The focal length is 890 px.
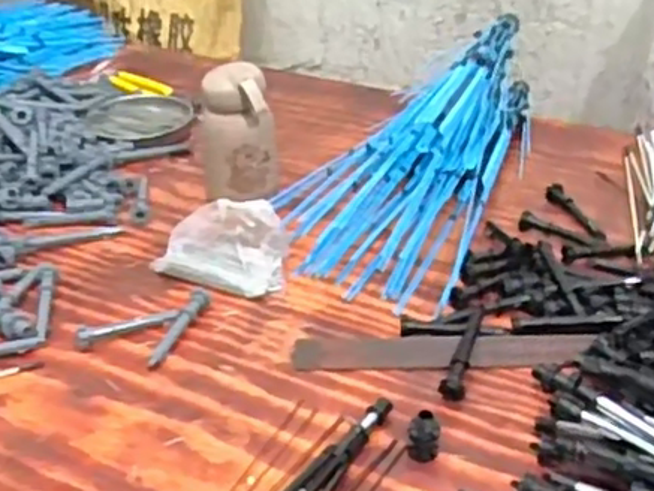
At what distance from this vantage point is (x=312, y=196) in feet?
2.989

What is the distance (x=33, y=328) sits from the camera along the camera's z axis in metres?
0.780

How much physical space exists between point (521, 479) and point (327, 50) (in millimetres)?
1562

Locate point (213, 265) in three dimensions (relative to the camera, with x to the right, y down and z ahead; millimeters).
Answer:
(-106, 19, 832)

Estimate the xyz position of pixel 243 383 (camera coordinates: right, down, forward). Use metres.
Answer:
(-0.069, 0.113, 0.729)

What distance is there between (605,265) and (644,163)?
7.78 inches

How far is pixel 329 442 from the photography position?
66.3cm

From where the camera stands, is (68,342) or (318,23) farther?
(318,23)

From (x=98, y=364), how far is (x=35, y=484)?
0.130m

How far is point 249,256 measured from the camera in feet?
2.714

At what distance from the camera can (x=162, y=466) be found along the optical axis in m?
0.655

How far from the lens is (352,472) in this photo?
25.45 inches

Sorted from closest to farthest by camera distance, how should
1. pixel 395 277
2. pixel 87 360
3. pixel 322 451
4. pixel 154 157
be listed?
pixel 322 451
pixel 87 360
pixel 395 277
pixel 154 157

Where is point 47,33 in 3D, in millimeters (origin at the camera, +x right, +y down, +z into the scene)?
(-412, -311, 1311)

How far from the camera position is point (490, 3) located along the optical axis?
1.805 m

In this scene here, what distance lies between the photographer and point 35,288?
830 mm

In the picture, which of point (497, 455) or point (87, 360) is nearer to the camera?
point (497, 455)

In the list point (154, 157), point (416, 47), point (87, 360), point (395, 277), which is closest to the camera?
point (87, 360)

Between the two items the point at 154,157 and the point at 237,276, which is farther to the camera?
the point at 154,157

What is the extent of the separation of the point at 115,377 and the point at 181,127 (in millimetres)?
449

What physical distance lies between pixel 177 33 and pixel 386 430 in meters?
1.412

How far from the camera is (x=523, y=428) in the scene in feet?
2.188

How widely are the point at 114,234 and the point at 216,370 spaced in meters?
0.242
